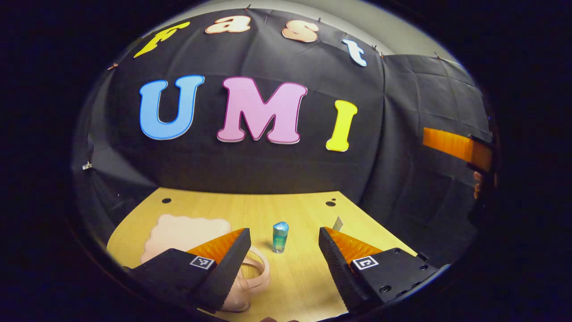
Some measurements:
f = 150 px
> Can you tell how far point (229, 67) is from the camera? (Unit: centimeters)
42.9 centimeters
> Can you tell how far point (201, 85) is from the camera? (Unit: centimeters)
43.3 centimeters
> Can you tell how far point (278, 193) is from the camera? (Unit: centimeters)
69.9 centimeters
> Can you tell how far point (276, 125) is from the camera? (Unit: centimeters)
56.4 centimeters
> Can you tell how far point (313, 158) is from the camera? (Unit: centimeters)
66.7 centimeters
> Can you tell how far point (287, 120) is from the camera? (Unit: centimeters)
56.5 centimeters
